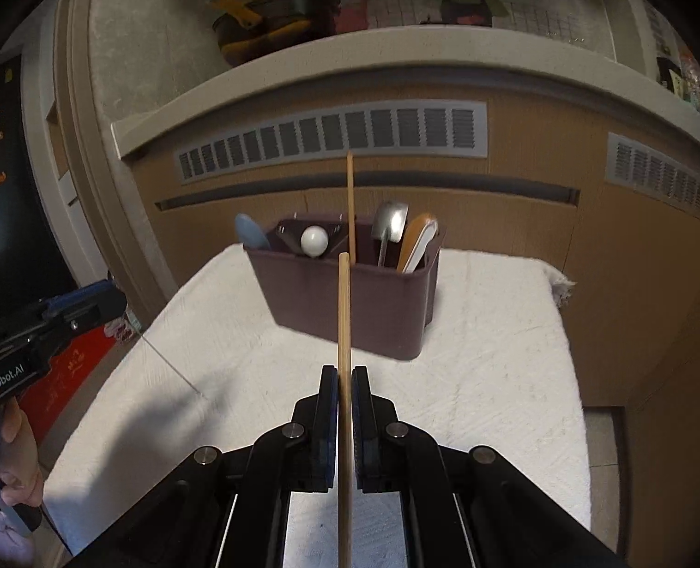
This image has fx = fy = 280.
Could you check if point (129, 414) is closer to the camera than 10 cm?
Nope
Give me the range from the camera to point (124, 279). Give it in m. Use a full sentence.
The camera is separated from point (124, 279) by 0.612 m.
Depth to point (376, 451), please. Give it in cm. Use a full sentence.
The camera is separated from point (376, 451) by 6.7 cm.
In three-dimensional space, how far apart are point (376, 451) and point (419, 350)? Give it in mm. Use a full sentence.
The segment joining point (376, 451) and point (419, 350) has a length of 208 mm.
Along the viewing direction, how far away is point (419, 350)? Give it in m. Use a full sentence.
Measured from the camera, point (419, 350) is 0.265 m away.
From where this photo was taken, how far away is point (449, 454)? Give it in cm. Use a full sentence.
From the viewpoint of this photo, point (449, 454) is 6.4 cm away.
